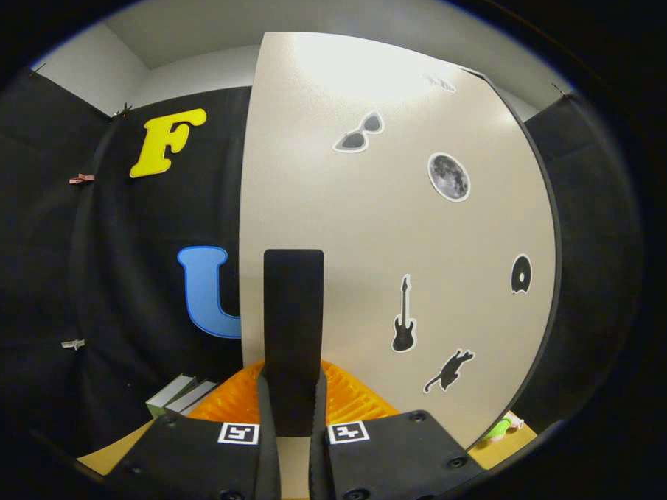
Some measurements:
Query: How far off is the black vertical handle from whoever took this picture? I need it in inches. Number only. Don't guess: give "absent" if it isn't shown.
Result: 4.7
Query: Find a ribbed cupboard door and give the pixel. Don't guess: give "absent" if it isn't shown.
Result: absent
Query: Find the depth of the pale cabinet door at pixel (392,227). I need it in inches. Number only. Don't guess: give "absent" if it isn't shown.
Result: 7.4
